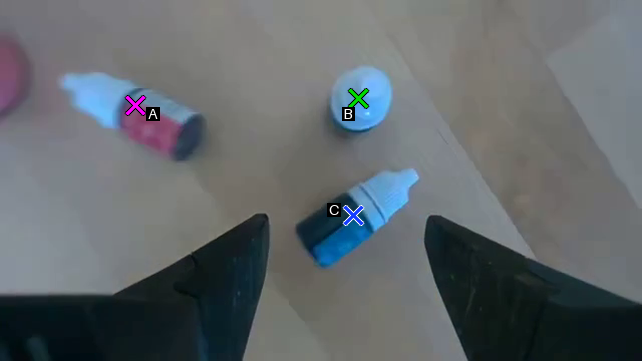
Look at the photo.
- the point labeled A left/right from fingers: left: 2.9 inches
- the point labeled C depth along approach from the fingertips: 0.3 inches
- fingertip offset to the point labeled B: right: 0.1 inches; up: 1.7 inches; forward: 0.5 inches
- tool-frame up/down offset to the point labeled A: up: 1.6 inches
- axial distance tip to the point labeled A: 0.6 inches
